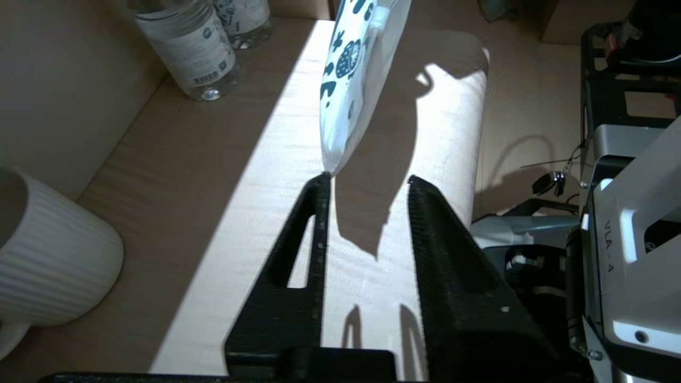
Query: Pixel (607, 217) or pixel (160, 40), which one's closer?
Result: pixel (160, 40)
Query: Which one is more distant from the lens: pixel (94, 196) or pixel (35, 162)?
Result: pixel (94, 196)
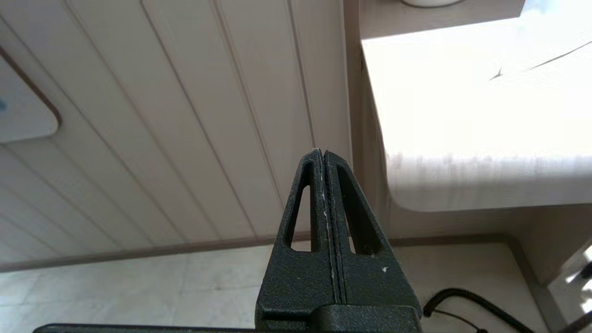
Query: Pixel (166, 89) or pixel (573, 146), which one's closer?
Result: pixel (573, 146)
Query: Which one is more distant from the lens: pixel (220, 252) or pixel (152, 142)?
Result: pixel (220, 252)
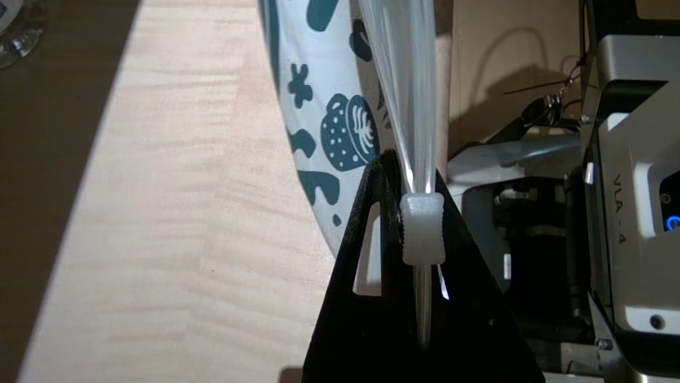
Query: Pixel (678, 305) or pixel (155, 154), which one's closer?
Result: pixel (155, 154)
